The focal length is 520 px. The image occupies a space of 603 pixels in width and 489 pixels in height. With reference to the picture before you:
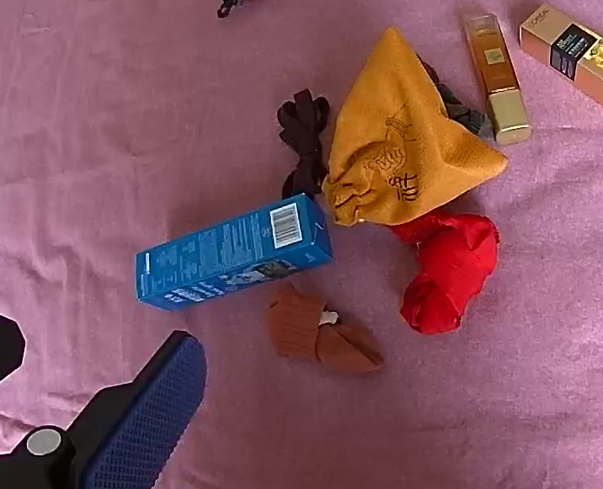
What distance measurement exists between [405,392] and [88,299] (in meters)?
0.347

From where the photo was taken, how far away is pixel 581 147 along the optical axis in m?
0.365

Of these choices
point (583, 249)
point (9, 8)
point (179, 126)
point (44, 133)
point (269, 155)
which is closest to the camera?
point (583, 249)

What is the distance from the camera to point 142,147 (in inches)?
21.65

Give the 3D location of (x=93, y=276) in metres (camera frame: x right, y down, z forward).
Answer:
(-0.230, 0.039, 0.535)

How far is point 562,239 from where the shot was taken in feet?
1.175

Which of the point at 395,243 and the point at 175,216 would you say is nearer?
the point at 395,243

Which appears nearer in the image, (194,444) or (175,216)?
(194,444)

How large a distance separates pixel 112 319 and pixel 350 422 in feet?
0.878

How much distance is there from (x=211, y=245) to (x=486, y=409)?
25.2 cm

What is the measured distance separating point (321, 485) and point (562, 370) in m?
0.206

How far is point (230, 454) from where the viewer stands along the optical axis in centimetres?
41.9

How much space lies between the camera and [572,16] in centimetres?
38.8

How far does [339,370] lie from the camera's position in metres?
0.405

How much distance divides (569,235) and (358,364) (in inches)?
7.44

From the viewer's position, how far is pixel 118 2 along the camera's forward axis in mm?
647

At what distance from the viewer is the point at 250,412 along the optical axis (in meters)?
0.424

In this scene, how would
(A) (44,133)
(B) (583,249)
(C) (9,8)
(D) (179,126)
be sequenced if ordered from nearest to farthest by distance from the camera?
1. (B) (583,249)
2. (D) (179,126)
3. (A) (44,133)
4. (C) (9,8)

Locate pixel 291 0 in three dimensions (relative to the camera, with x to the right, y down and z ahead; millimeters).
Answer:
(-19, -262, 518)

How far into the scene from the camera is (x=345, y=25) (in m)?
0.482

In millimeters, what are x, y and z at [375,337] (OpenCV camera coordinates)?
(56, 73, 398)

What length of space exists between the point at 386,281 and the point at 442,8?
0.870 feet

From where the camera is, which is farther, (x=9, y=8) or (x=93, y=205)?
(x=9, y=8)
